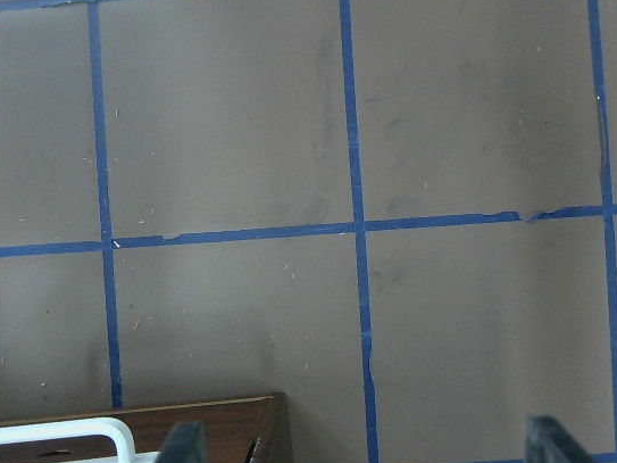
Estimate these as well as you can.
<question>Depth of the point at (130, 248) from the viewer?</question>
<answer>It's 512 mm away.</answer>
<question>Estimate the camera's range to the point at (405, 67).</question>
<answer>Close to 505 mm.</answer>
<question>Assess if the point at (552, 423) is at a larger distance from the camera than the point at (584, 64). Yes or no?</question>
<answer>no</answer>
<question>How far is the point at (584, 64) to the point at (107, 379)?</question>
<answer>548 mm</answer>
